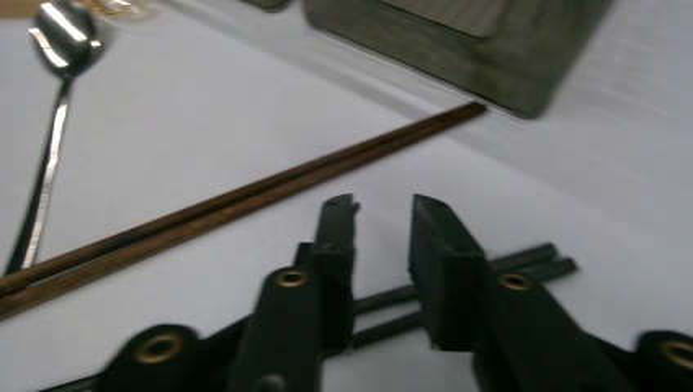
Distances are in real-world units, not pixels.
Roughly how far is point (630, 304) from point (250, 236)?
5.84 inches

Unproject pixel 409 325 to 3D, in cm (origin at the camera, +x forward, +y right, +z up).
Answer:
(12.7, 2.3, -4.7)

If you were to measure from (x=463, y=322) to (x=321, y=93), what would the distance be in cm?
14.8

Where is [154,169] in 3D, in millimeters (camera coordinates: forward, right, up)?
(172, -93, 13)

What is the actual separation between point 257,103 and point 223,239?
0.257 feet

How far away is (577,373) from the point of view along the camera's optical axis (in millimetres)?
48

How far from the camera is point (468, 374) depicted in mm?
119

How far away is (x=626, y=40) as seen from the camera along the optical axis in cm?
19.7

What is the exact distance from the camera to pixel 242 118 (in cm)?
18.5

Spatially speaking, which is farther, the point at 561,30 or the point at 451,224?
the point at 561,30

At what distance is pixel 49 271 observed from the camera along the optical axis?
0.484 feet

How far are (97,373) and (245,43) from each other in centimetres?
18.3

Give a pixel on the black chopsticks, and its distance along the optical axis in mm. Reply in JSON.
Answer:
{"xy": [523, 260], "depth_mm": 138}

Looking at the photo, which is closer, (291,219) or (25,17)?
(291,219)

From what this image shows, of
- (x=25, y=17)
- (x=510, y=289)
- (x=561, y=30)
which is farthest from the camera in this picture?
(x=25, y=17)

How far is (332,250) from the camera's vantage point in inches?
2.97

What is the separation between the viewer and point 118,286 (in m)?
0.143

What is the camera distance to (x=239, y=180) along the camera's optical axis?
16.5 cm
